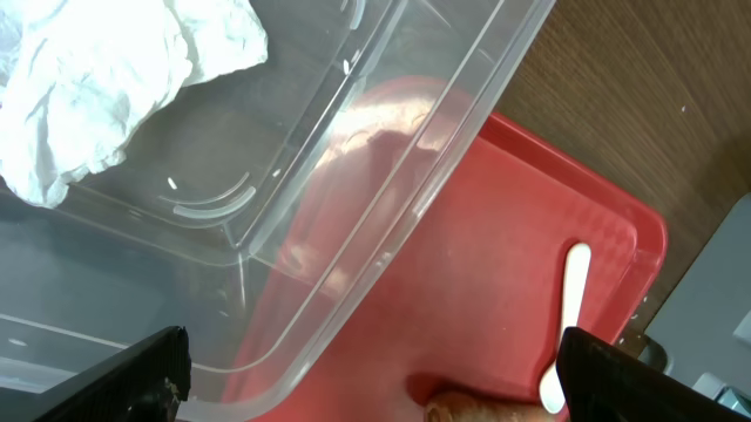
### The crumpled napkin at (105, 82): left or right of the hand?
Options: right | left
left

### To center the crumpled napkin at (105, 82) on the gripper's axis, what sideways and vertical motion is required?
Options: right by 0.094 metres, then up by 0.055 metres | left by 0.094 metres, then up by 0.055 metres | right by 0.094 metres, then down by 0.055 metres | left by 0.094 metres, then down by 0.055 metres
left by 0.094 metres, then up by 0.055 metres

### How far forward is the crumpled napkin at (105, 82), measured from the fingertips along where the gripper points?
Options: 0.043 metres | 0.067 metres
0.067 metres

